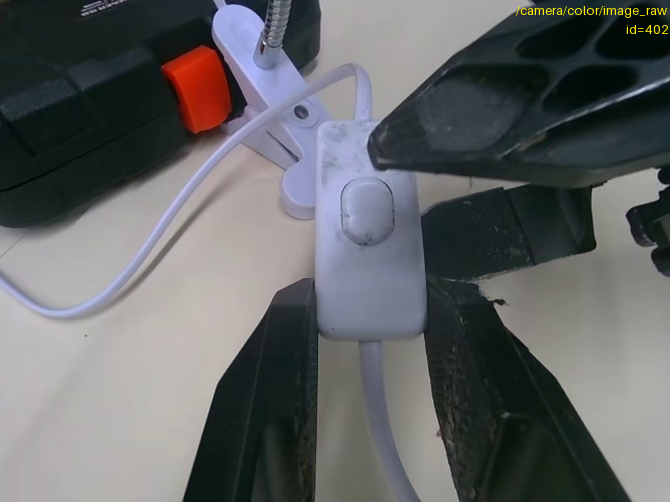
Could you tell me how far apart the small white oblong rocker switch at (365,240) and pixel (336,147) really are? Around 2.7 centimeters.
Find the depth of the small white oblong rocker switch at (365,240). Around 8.7 centimeters.
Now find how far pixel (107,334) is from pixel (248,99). Around 13.3 centimeters.
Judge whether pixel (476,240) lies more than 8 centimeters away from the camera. Yes.
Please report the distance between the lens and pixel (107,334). Around 17.8 centimeters.
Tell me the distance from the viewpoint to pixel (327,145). Around 10.2 centimeters.
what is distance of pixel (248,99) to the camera Around 21.5 centimeters.
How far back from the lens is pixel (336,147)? Around 10.1 centimeters.
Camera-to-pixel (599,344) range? Around 17.2 centimeters.
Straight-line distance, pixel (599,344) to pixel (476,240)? Around 8.7 centimeters.
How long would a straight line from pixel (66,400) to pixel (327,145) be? Around 14.9 centimeters.
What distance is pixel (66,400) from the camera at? Around 16.3 centimeters.
